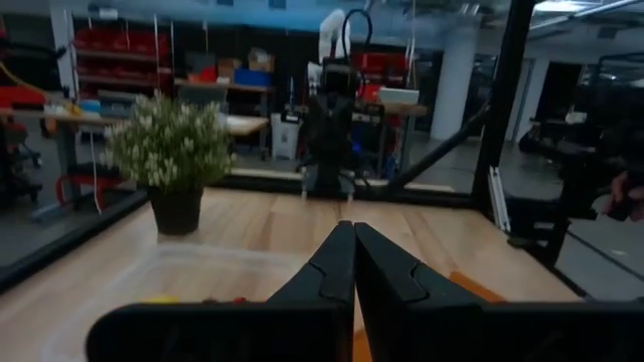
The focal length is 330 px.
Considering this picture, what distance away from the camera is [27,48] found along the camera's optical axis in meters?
2.68

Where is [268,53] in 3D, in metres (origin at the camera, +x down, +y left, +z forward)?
(-1.886, 0.809, 4.697)

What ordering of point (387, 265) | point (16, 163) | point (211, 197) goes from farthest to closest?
point (16, 163)
point (211, 197)
point (387, 265)

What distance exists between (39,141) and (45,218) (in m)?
2.16

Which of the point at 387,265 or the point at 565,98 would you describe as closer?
the point at 387,265

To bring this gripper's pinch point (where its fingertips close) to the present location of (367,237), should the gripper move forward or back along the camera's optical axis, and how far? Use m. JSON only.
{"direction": "back", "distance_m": 0.018}

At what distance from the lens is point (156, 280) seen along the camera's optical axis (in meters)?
0.39

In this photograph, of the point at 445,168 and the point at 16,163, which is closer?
the point at 16,163

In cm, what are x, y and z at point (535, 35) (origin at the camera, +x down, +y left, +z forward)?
(-228.3, -325.6, 495.2)

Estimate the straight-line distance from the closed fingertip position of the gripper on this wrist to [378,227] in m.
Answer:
0.55

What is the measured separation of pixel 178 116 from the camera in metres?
0.48

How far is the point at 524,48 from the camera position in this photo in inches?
26.32

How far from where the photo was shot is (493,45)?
4949 millimetres

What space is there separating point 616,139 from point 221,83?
187.57 inches

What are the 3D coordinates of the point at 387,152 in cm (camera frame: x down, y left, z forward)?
(-34.3, -68.9, 352.3)

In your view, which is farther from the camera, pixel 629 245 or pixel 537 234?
pixel 629 245

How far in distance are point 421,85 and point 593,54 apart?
8.685ft

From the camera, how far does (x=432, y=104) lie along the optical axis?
5221mm

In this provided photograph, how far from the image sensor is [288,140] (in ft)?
14.77

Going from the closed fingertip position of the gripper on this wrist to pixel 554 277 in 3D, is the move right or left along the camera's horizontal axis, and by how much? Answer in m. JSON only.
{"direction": "right", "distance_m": 0.357}

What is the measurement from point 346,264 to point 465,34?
5791 mm

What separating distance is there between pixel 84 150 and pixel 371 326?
3.83 m

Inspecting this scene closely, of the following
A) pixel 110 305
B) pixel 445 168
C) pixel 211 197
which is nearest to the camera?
pixel 110 305

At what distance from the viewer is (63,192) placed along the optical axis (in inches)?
108.74

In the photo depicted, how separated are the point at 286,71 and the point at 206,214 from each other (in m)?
4.54

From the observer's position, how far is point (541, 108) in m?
5.14

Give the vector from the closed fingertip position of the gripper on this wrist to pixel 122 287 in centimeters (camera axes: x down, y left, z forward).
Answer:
(10.0, 24.4, 26.4)
